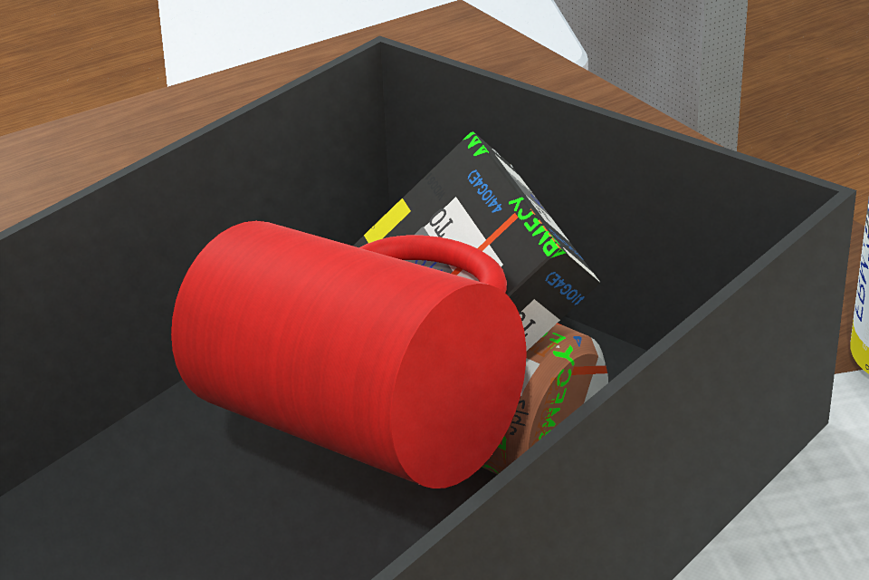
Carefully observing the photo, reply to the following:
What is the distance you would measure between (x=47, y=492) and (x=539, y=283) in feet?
0.788

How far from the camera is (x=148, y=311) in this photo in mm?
748

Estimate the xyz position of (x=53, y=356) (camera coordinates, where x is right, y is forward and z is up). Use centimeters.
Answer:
(-16.4, 71.2, -2.9)

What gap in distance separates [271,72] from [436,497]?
1.453 feet

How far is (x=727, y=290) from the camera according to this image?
618 mm

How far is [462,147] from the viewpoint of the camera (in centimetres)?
68.8

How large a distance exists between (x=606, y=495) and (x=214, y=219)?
0.853ft

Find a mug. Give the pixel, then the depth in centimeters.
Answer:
(356, 345), 56.1 centimeters

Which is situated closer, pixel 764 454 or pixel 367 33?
pixel 764 454

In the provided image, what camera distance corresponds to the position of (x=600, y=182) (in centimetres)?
76.0

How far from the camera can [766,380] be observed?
2.194 ft

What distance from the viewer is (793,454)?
28.38 inches

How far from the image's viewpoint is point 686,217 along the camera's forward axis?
0.736 meters

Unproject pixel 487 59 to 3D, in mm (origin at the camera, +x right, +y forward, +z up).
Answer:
(34, 1074, 150)

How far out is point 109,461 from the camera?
0.732 m

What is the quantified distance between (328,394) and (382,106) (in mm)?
293

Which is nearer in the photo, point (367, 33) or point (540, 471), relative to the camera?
point (540, 471)

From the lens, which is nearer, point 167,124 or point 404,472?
point 404,472
